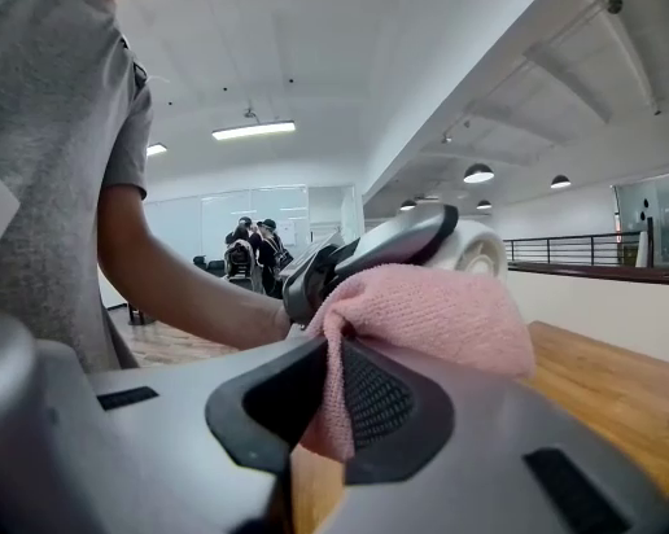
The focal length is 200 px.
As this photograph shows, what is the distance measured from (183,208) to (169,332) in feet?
8.082

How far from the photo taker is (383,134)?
7.593 feet

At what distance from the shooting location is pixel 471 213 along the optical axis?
17.045 ft

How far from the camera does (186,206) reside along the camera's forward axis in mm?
3372

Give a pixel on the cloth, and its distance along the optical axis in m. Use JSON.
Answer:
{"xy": [432, 314], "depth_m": 0.091}

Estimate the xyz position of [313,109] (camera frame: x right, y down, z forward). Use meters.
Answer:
(-0.388, -2.678, 2.708)

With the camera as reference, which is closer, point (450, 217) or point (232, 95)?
point (450, 217)

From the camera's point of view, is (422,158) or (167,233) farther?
(422,158)

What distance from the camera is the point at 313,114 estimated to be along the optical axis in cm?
281.8

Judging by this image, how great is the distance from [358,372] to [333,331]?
0.026 m

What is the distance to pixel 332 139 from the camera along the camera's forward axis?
3.275 meters

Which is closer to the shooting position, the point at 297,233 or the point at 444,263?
the point at 444,263

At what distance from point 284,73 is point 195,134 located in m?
2.373

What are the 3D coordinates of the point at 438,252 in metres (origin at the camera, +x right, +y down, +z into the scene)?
(0.055, -0.007, 0.096)

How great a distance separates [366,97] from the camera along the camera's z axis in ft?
8.073

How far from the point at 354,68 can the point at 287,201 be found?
8.261 ft

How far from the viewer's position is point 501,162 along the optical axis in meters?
3.934

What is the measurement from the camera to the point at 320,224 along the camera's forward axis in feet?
14.630
